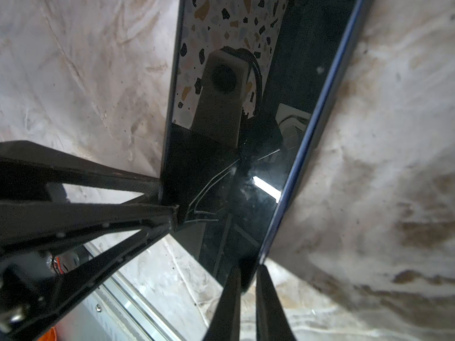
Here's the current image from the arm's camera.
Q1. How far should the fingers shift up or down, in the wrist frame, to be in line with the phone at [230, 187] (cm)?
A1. up: 3.5

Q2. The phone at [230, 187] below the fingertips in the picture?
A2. no

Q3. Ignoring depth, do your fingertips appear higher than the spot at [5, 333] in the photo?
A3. yes

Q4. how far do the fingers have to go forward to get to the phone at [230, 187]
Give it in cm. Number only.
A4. 1.9

